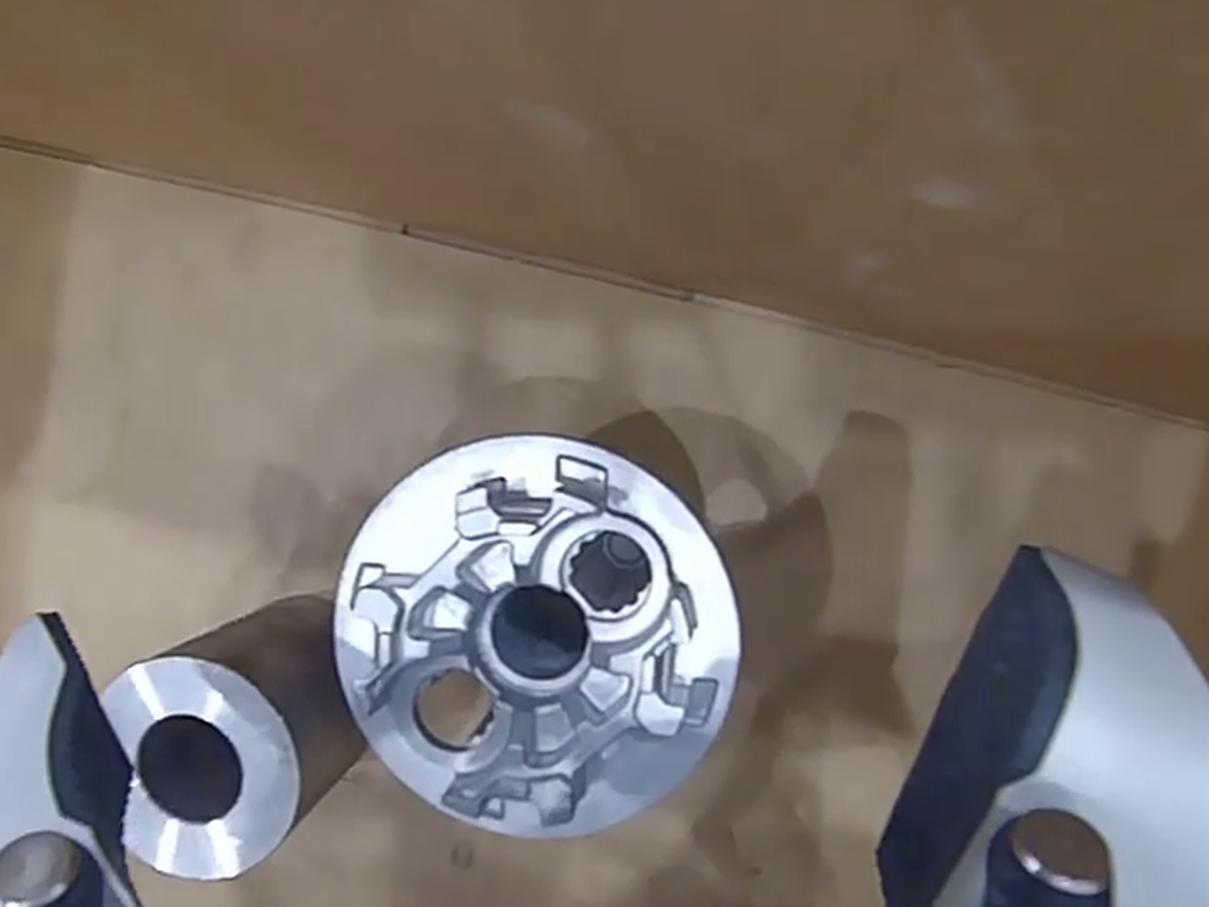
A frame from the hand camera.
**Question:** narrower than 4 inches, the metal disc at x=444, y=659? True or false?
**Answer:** true

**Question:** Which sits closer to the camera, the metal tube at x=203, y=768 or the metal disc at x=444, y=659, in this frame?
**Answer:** It looks like the metal disc is nearer.

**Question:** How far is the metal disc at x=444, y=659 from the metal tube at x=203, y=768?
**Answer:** They're about 5.2 centimetres apart.

